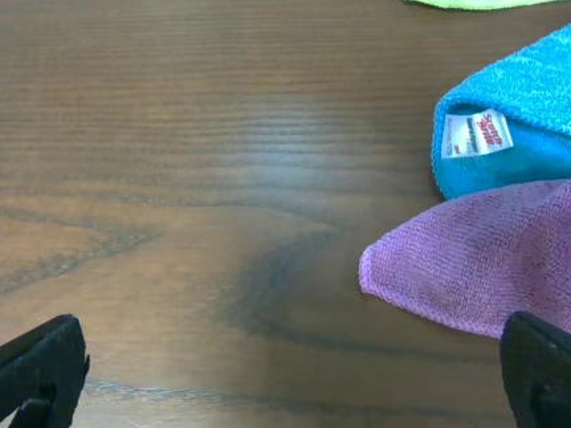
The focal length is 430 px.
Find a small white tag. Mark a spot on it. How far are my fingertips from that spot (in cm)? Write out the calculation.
Where the fingertips would meet: pixel (285, 347), depth ≈ 9.5 cm
Small white tag: pixel (477, 135), depth ≈ 19.9 cm
Forward = object depth − fingertip depth = 19.9 − 9.5 = 10.4 cm
Right of the fingertips ≈ 8.9 cm
Down from the fingertips ≈ -6.0 cm
Total distance = √(forward² + right² + down²) = √(10.4² + 8.9² + (-6.0)²) = 14.9 cm
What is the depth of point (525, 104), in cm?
18.6
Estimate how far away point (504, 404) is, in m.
0.160
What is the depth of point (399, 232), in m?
0.176
